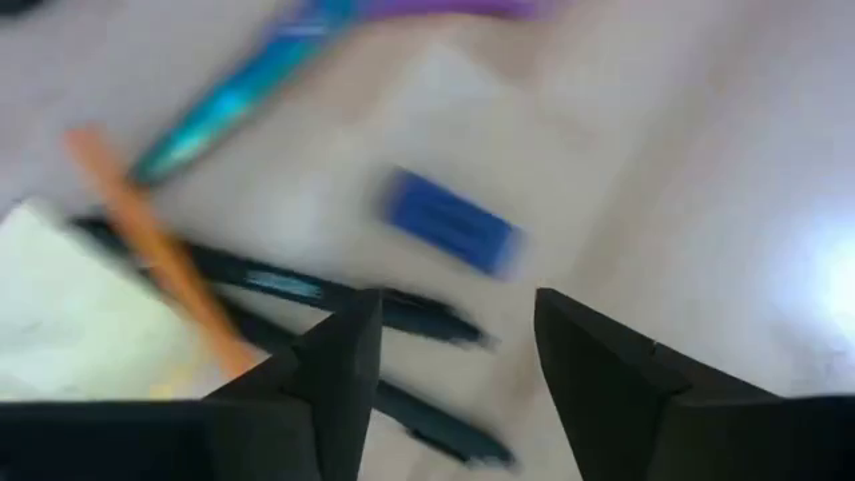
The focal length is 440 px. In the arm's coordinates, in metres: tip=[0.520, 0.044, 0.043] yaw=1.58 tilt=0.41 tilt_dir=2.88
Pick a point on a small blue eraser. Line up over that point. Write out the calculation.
Small blue eraser: pixel (453, 226)
Spot straight below the gripper: (440, 295)
Gap right in the picture ≈ 0.003 m
Gap up in the picture ≈ 0.024 m
Picture right, in the arm's axes = (cos(yaw), sin(yaw)) = (cos(1.58), sin(1.58)) = (-0.009, 1.000)
Picture up, in the arm's axes = (-sin(yaw), cos(yaw)) = (-1.000, -0.009)
Move = gap right × picture right + gap up × picture up = 0.003 × (-0.009, 1.000) + 0.024 × (-1.000, -0.009) = (-0.024, 0.003) m
Target = tip + move = (0.520, 0.044) + (-0.024, 0.003) = (0.496, 0.047) m
Distance to move = √((-0.024)² + 0.003²) = 0.024 m
Already lined up (within 0.02 m)? 0.024 ≥ 0.02, so no
